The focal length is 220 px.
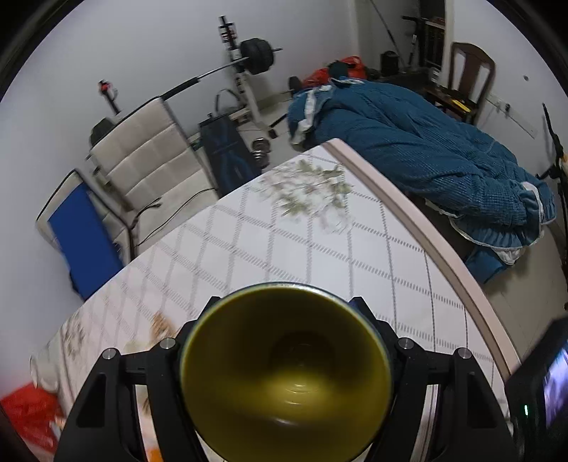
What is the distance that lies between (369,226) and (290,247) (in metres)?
0.12

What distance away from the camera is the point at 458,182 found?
2.165 feet

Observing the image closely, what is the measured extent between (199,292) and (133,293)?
6.12 inches

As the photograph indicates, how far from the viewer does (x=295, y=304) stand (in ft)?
0.29

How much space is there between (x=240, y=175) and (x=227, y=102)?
3.236 ft

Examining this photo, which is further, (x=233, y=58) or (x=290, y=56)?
(x=290, y=56)

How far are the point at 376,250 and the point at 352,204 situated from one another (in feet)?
0.28

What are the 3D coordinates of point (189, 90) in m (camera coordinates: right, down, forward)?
(-0.807, -1.273, 1.385)

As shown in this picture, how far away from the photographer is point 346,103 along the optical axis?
3.572 ft

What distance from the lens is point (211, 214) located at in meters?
0.37

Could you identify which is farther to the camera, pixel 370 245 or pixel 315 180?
pixel 315 180

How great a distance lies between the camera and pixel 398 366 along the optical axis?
0.06 m

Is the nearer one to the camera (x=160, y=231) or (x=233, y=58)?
(x=160, y=231)

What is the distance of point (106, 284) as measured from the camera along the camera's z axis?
0.35 metres

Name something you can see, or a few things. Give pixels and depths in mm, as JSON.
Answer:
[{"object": "table", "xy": [320, 248], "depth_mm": 307}, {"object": "cup", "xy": [285, 369], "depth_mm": 118}, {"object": "desk", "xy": [284, 248], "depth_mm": 317}]

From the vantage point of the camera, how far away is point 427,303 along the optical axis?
239 millimetres

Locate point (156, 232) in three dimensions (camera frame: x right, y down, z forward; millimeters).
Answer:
(-541, -36, 806)

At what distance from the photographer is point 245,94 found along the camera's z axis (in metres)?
1.53
